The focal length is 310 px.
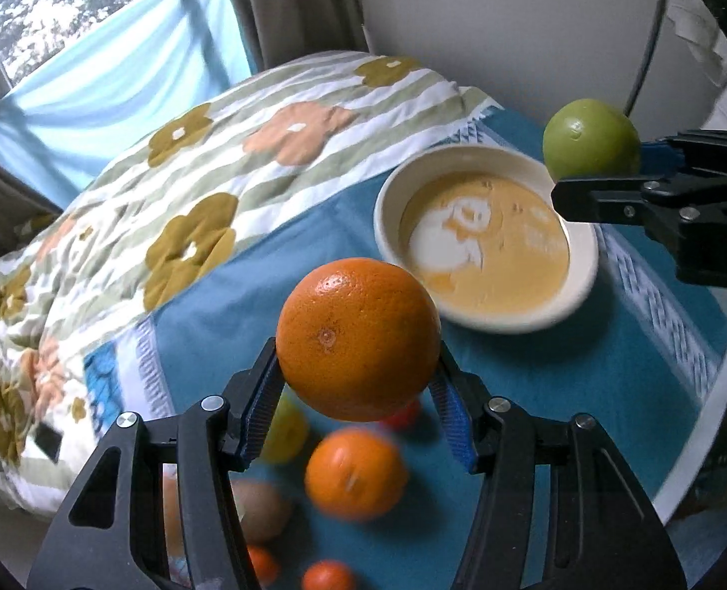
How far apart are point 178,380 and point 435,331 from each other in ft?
0.808

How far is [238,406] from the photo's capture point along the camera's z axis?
0.077 m

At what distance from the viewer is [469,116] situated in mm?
623

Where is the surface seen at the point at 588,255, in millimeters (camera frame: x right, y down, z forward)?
(191, -29, 208)

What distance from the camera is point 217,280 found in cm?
28.1

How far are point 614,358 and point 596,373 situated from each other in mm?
26

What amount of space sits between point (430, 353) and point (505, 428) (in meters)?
0.034

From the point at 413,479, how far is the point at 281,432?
0.095 metres

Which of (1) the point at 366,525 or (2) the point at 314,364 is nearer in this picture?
(2) the point at 314,364

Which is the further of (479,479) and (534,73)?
(534,73)

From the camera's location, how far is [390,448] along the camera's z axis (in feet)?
0.544

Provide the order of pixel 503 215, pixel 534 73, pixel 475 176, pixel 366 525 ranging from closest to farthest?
pixel 366 525
pixel 503 215
pixel 475 176
pixel 534 73

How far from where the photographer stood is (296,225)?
0.976 ft

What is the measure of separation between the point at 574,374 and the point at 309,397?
0.698 ft

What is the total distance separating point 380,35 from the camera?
96.8 centimetres

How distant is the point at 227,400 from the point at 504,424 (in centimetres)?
7.5

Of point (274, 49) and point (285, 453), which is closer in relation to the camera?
point (285, 453)

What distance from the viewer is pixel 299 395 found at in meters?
0.097

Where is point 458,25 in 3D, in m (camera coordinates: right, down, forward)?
(0.322, -0.865, 0.672)

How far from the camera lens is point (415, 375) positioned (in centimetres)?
9.0

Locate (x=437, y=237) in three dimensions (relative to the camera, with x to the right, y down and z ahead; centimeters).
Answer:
(6.6, -5.0, 26.3)

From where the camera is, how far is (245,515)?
0.150 m

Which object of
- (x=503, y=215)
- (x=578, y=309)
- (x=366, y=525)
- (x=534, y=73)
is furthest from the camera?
(x=534, y=73)
